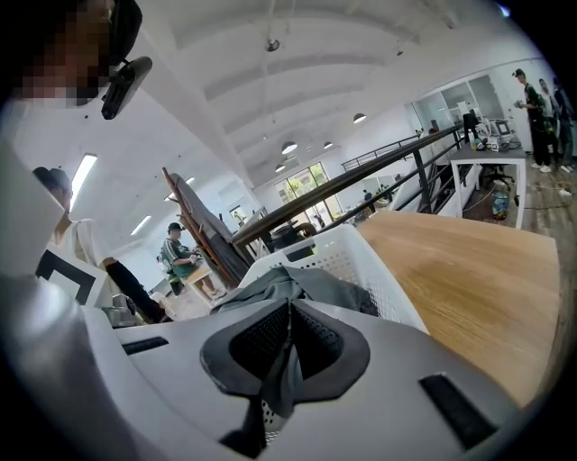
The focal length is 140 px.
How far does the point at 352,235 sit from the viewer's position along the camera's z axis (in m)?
0.25

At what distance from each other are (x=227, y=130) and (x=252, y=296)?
4.37 meters

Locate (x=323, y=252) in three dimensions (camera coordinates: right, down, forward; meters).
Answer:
(0.076, 0.046, 0.297)

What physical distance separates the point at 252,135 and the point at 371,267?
16.091 ft

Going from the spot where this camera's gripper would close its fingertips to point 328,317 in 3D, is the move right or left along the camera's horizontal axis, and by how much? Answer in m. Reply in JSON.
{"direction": "right", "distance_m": 0.030}

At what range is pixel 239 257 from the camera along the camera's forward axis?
1019 mm

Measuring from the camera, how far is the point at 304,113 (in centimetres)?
366.8

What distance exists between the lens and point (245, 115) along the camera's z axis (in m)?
2.87

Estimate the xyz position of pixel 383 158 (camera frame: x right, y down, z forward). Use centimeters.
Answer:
(61.9, -48.0, 72.6)

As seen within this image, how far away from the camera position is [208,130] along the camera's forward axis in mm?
1195

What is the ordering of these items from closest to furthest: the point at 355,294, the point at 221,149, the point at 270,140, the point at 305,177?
1. the point at 355,294
2. the point at 221,149
3. the point at 270,140
4. the point at 305,177

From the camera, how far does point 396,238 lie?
438 mm

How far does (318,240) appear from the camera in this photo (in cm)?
29.2

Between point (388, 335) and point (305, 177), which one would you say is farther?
point (305, 177)

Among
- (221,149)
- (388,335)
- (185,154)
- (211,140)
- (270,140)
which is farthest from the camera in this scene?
(270,140)

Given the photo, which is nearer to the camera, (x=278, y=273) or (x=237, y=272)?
(x=278, y=273)

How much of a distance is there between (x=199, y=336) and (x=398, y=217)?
29.44 inches

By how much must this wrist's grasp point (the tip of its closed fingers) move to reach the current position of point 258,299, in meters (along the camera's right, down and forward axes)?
(-0.045, 0.060, 0.105)

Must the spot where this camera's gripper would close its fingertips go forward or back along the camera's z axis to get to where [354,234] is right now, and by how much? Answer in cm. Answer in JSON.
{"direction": "forward", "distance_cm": 13.2}

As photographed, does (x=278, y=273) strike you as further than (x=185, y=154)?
No

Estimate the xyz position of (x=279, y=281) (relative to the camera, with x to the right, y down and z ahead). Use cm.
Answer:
(-1.6, 8.6, 22.7)

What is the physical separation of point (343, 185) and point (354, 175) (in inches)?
3.72

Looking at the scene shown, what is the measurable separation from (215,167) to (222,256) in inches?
173.88

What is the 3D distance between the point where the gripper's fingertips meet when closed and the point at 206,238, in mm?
998

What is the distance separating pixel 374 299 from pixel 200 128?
1.85 metres

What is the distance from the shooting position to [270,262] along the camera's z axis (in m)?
0.33

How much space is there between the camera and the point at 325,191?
0.71 metres
